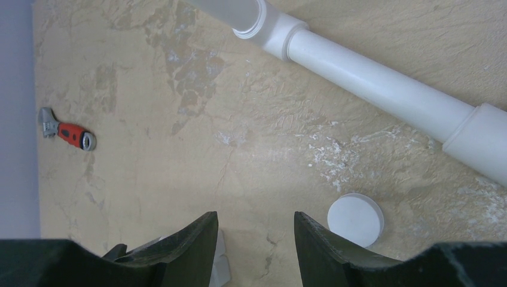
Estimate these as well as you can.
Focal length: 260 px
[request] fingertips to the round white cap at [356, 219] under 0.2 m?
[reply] yes
